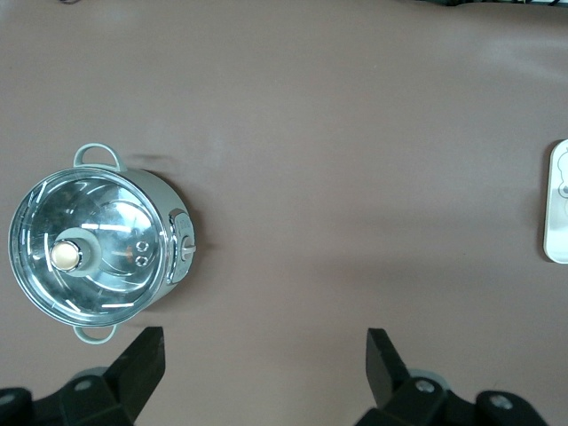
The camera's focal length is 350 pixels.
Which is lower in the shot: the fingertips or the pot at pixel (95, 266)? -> The fingertips
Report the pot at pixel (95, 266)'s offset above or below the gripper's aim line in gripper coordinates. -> Down: 38 mm
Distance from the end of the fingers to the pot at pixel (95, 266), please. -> About 418 mm
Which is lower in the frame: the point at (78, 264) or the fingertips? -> The fingertips
